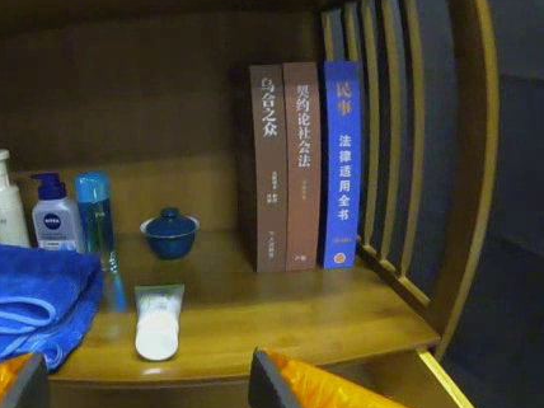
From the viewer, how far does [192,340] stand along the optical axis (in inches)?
14.23

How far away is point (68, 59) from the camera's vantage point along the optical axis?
0.498 metres

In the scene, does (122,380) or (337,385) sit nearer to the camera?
(337,385)

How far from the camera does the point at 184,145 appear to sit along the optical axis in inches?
22.82

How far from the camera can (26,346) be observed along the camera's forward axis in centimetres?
27.7

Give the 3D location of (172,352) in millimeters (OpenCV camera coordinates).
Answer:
(-79, 147, 330)

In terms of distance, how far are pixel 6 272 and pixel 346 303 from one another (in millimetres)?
350

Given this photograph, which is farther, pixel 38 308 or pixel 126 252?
pixel 126 252

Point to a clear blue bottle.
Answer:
(94, 212)

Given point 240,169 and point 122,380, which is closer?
point 122,380

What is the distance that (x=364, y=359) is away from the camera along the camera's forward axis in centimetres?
33.9

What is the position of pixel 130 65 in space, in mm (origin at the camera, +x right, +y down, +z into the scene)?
(-187, -223, 524)

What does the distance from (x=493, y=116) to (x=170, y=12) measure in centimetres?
41.5

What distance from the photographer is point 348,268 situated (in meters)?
0.509

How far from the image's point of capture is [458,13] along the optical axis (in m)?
0.281

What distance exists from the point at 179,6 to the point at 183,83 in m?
0.135

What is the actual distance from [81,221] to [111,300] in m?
0.117

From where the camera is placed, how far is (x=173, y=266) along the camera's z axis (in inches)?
19.99
